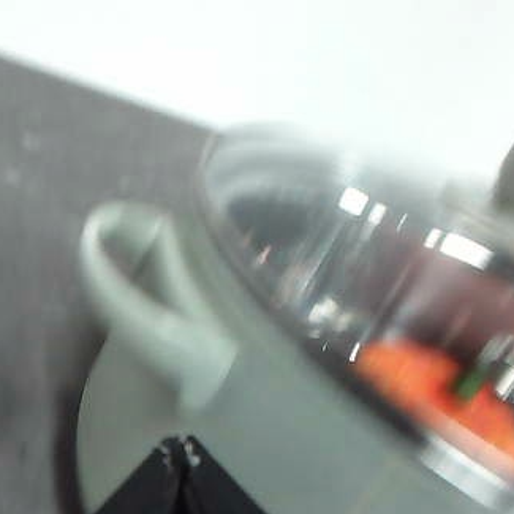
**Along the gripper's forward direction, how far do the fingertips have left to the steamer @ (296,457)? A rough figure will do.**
Estimated 6 centimeters.

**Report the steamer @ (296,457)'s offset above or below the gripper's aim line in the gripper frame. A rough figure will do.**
Move the gripper 3 centimeters down.

